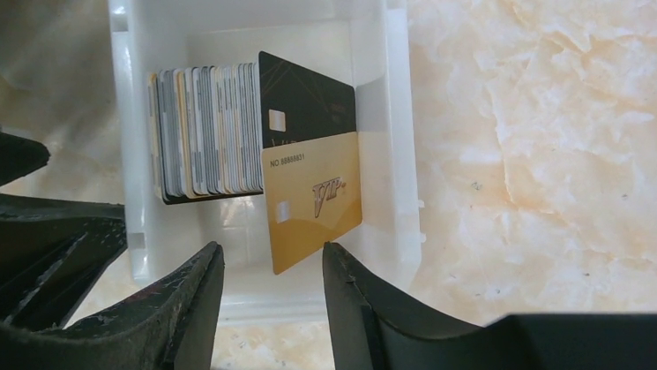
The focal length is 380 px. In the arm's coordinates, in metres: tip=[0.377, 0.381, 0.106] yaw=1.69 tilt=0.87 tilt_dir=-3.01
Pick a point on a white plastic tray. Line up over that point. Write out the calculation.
White plastic tray: at (329, 26)
Where the gripper would land: (274, 246)
Error right in the picture ~ 0.031 m
Error up in the picture ~ 0.123 m
Picture right, in the arm's axes = (cos(yaw), sin(yaw)) = (cos(1.69), sin(1.69)) = (-0.119, 0.993)
Picture up, in the arm's axes = (-sin(yaw), cos(yaw)) = (-0.993, -0.119)
Move = error right * picture right + error up * picture up = 0.031 * (-0.119, 0.993) + 0.123 * (-0.993, -0.119) = (-0.126, 0.016) m
New position = tip + move = (0.377, 0.381) + (-0.126, 0.016) = (0.251, 0.397) m
Distance to move = sqrt((-0.126)**2 + 0.016**2) = 0.127 m
Already lined up (within 0.02 m)? 0.127 >= 0.02, so no
